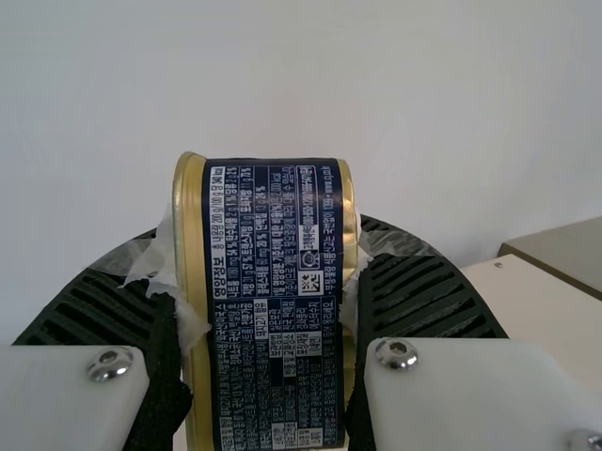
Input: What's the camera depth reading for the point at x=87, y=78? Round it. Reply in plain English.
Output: The point at x=87, y=78 appears at a camera distance of 0.29 meters.
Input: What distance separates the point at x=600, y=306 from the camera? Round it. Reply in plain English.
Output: The scene depth at the point at x=600, y=306 is 0.56 meters.
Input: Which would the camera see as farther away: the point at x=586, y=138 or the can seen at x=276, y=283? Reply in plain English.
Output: Of the pair the point at x=586, y=138 and the can seen at x=276, y=283, the one farther out is the point at x=586, y=138.
